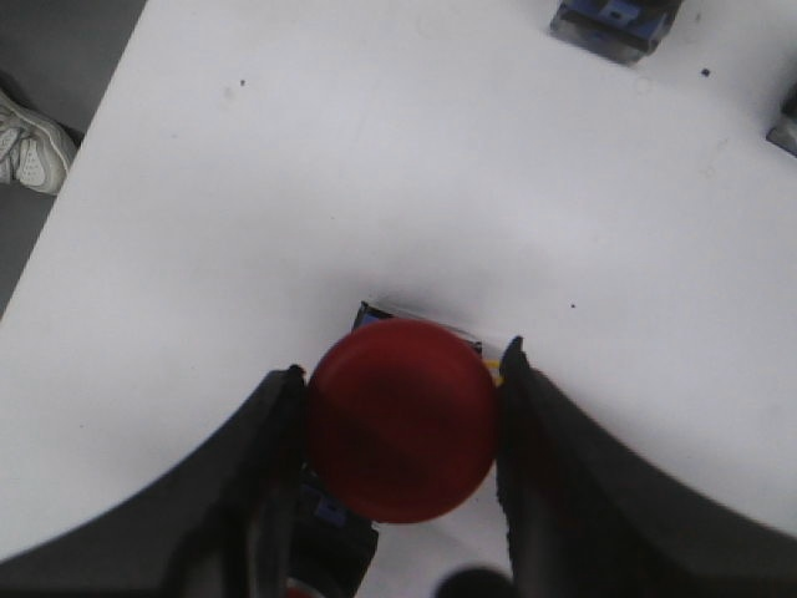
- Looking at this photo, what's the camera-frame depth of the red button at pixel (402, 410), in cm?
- 11.5 centimeters
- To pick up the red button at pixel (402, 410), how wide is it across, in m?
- 0.036 meters
